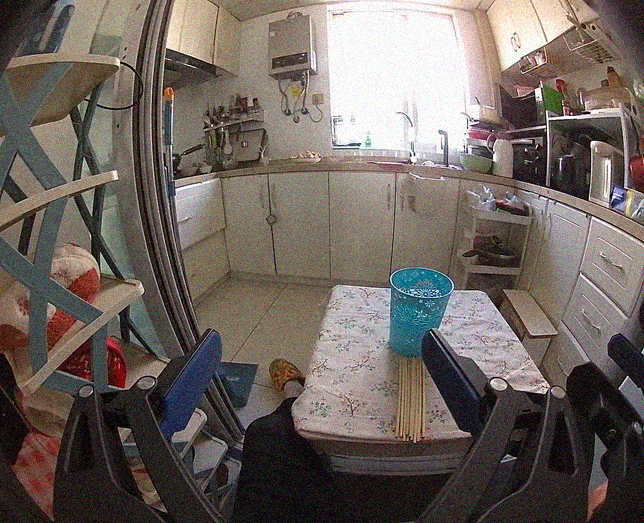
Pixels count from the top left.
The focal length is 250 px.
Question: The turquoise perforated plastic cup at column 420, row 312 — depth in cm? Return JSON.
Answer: {"estimate_cm": 42.1}

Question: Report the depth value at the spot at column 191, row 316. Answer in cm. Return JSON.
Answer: {"estimate_cm": 47.9}

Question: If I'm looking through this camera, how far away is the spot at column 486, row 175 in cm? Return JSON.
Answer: {"estimate_cm": 108.9}

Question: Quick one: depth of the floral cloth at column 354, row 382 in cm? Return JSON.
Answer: {"estimate_cm": 42.1}

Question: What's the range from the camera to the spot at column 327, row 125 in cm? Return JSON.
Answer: {"estimate_cm": 169.1}

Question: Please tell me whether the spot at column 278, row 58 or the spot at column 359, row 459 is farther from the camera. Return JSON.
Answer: {"estimate": "spot at column 278, row 58"}

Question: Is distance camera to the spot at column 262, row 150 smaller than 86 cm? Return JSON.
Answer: {"estimate": false}

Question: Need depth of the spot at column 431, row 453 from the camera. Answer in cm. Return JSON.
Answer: {"estimate_cm": 30.1}

